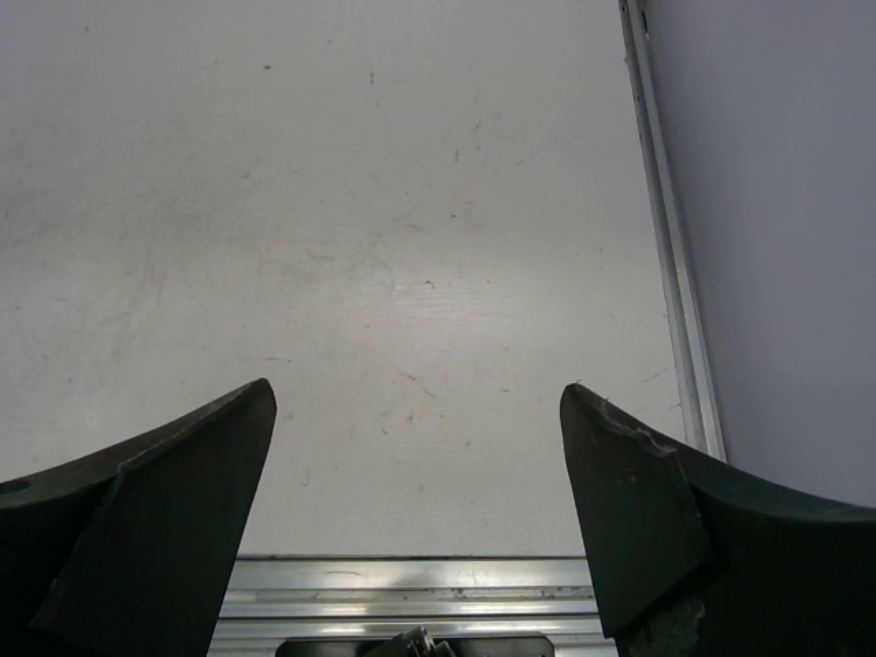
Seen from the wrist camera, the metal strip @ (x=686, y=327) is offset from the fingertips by 22 cm to the right.
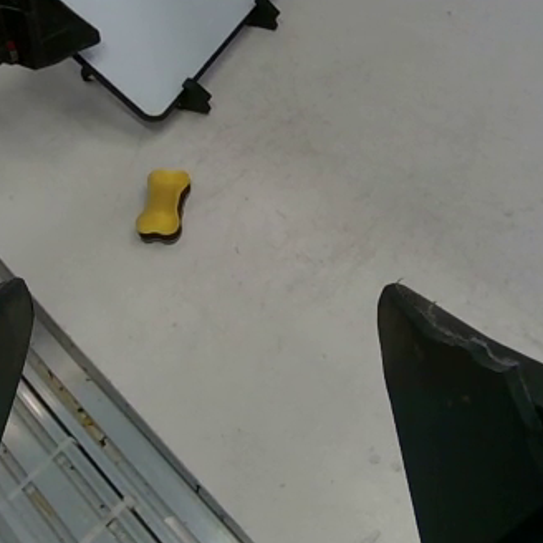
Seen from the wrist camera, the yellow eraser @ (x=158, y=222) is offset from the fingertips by 6 cm to the left.
